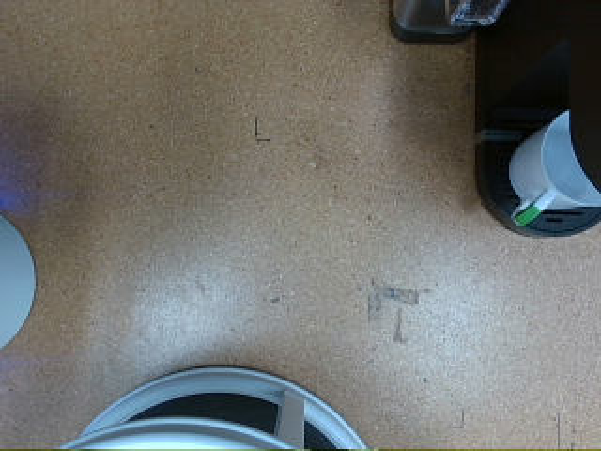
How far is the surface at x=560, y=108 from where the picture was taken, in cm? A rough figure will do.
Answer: Approx. 49 centimeters
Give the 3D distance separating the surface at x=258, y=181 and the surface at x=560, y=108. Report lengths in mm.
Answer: Approx. 266 millimeters
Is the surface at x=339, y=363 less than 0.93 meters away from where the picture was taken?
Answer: Yep
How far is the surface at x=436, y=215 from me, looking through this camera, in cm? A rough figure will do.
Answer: Approx. 52 centimeters
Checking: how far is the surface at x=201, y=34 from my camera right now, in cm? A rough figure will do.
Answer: Approx. 53 centimeters
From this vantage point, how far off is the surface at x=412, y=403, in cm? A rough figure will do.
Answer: Approx. 51 centimeters
